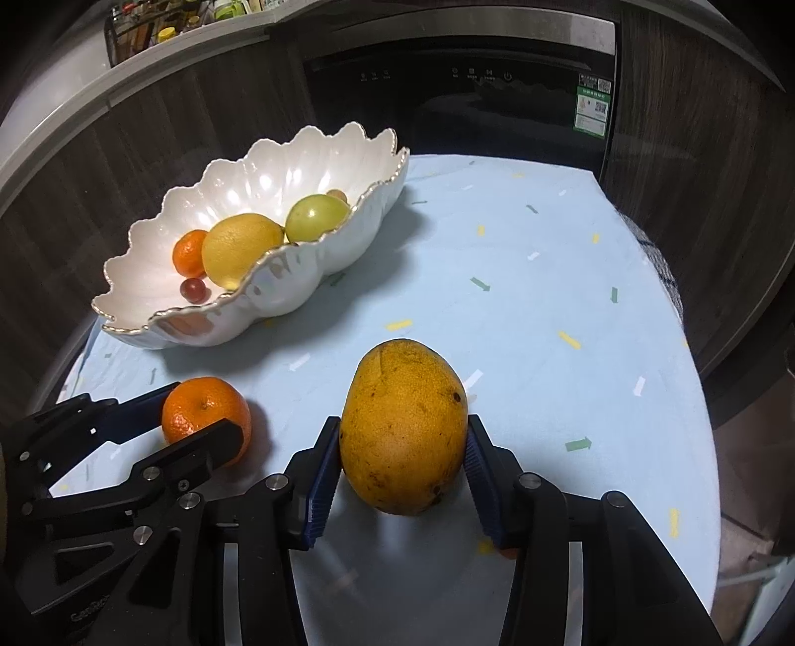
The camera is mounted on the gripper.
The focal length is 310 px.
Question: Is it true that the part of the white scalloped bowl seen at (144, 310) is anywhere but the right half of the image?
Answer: yes

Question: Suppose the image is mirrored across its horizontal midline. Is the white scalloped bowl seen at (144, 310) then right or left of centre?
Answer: left

